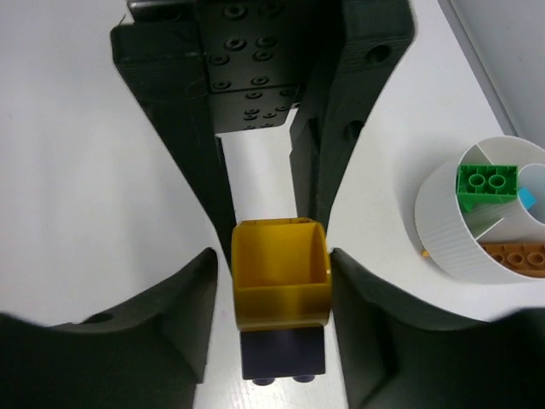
<question>What is the fingertip distance to the round white dish at (443, 231)? Use a full sentence.</question>
<answer>From the end effector fingertips to the round white dish at (443, 231) it is 24.8 cm.</answer>
<question>is the gripper right of the green brick at (487, 182)
(yes/no)</question>
<answer>no</answer>
<question>The green brick at (487, 182) — depth? Use a full sentence.</question>
<answer>The green brick at (487, 182) lies at roughly 30.7 cm from the camera.</answer>
<question>Need the left-right offset of the yellow brick at (281, 265) wrt the fingertips. Use a full sentence.</question>
<answer>The left/right gap between the gripper fingers and the yellow brick at (281, 265) measures 0.4 cm to the right.</answer>
<question>How far must the fingertips go to be at the dark purple brick at (281, 359)? Use a full sentence.</question>
<answer>The distance separating the dark purple brick at (281, 359) from the fingertips is 4.1 cm.</answer>
<question>Can you see if the orange brick at (515, 256) is left of the fingertips? (yes/no)</question>
<answer>no</answer>
